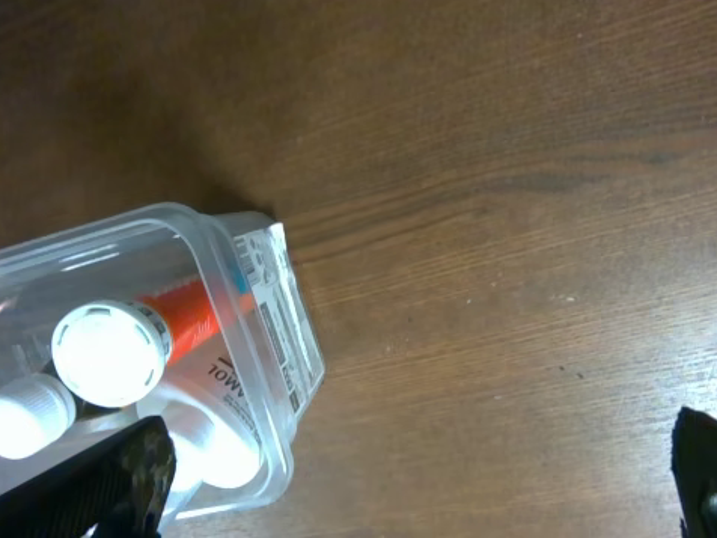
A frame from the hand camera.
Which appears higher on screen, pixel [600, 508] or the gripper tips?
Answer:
The gripper tips.
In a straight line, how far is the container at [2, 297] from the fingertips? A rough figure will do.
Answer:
About 34 cm.
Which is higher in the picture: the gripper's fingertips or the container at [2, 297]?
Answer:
The container at [2, 297].
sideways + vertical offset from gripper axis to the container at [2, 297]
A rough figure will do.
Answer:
Left 26 cm, then down 8 cm.
